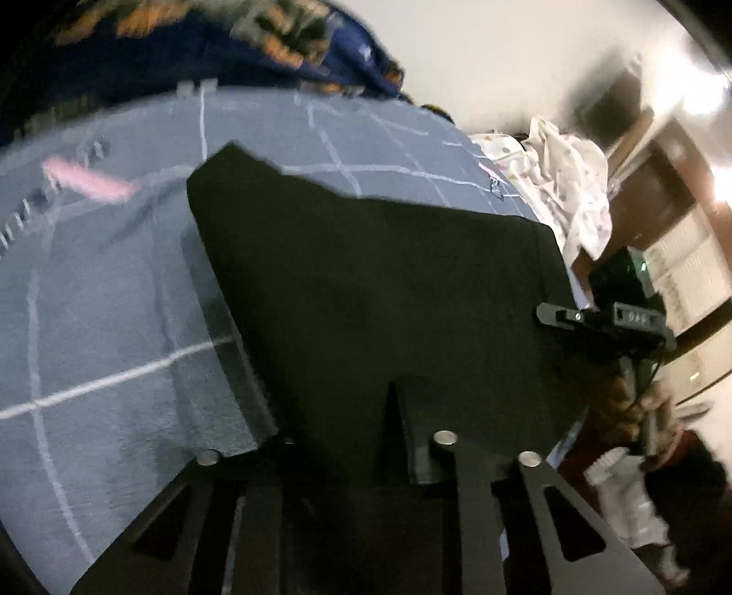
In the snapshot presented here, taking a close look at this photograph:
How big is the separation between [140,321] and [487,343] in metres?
0.203

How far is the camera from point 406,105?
0.456 metres

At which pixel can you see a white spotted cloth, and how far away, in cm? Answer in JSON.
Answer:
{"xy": [571, 187], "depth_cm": 70.5}

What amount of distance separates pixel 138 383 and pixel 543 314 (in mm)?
270

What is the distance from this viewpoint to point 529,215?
0.458 meters

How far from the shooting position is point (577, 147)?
28.03 inches

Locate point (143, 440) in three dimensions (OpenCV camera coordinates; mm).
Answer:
(-95, 56, 82)

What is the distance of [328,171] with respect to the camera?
21.9 cm

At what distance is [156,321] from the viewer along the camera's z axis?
108 mm

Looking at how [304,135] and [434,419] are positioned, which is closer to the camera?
[434,419]

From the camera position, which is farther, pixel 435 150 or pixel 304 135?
pixel 435 150

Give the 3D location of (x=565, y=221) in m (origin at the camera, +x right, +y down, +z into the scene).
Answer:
(0.660, -0.294, 0.734)

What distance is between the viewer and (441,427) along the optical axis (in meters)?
0.086

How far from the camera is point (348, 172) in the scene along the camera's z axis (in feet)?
0.761

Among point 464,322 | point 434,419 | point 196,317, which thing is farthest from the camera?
point 464,322

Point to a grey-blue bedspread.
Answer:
(100, 330)

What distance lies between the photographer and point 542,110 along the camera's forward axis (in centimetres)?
75.4

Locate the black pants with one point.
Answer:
[375,284]

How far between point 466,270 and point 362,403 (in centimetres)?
12.5

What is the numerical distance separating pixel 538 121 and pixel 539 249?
0.960 meters
